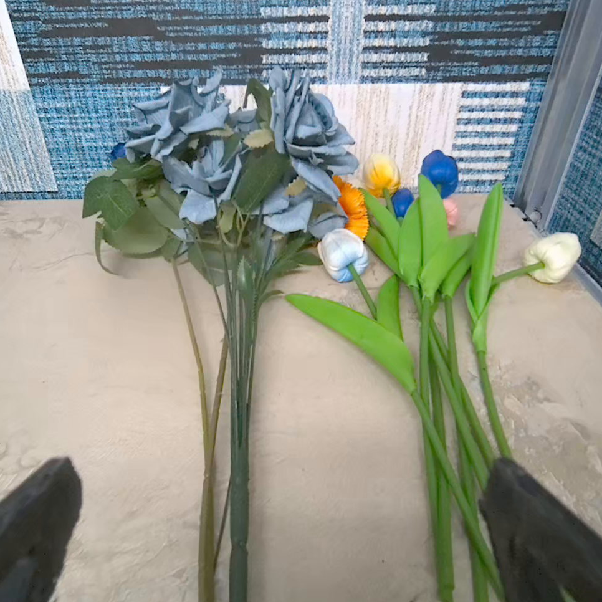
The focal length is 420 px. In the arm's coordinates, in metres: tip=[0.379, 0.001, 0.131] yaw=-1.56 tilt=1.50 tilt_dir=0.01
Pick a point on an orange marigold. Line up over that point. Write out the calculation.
Orange marigold: pixel (359, 218)
Going straight down, the gripper lands: below the image
Error right in the image ≈ 0.074 m
Error up in the image ≈ 0.280 m
Image right, in the arm's axes = (cos(yaw), sin(yaw)) = (cos(-1.56), sin(-1.56)) = (0.011, -1.000)
Image up, in the arm's axes = (-sin(yaw), cos(yaw)) = (1.000, 0.011)
Move = error right × image right + error up × image up = 0.074 × (0.011, -1.000) + 0.280 × (1.000, 0.011) = (0.281, -0.071) m
Goal = tip + move = (0.379, 0.001) + (0.281, -0.071) = (0.660, -0.070) m
Distance to move = √(0.281² + (-0.071)²) = 0.290 m
Lined up before moving (within 0.02 m)? 0.290 ≥ 0.02, so no
